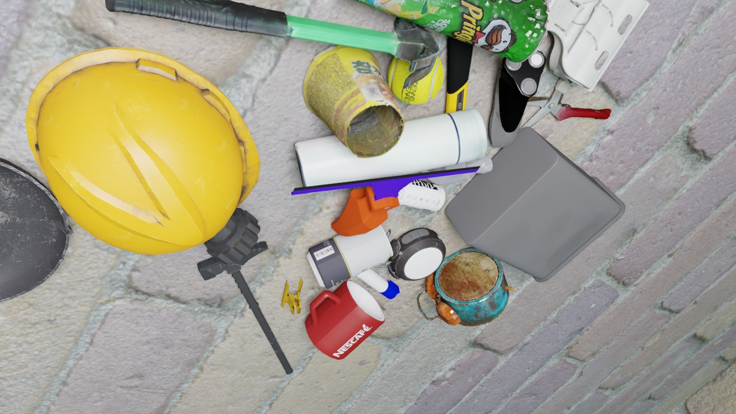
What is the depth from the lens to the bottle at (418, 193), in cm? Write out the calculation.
Edge pixels: (398, 191), (444, 201)
Physical size across the line of sight ≈ 6.7 cm
Apparent size = √((444 - 398)² + (201 - 191)²) = 47 px
Focal length ≈ 530 px
Depth = focal length × physical size / apparent size = 530 × 6.7 / 47 = 75.6 cm
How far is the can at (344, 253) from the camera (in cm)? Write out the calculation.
Edge pixels: (312, 271), (387, 237)
Physical size across the line of sight ≈ 11.9 cm
Apparent size = √((387 - 312)² + (271 - 237)²) = 82 px
Depth = focal length × physical size / apparent size = 530 × 11.9 / 82 = 76.9 cm
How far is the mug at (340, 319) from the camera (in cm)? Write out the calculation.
Edge pixels: (313, 344), (369, 293)
Physical size across the line of sight ≈ 12.0 cm
Apparent size = √((369 - 313)² + (344 - 293)²) = 76 px
Depth = focal length × physical size / apparent size = 530 × 12.0 / 76 = 83.7 cm
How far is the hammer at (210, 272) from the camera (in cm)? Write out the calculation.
Edge pixels: (259, 241), (287, 374)
Physical size across the line of sight ≈ 21.1 cm
Apparent size = √((287 - 259)² + (374 - 241)²) = 136 px
Depth = focal length × physical size / apparent size = 530 × 21.1 / 136 = 82.2 cm
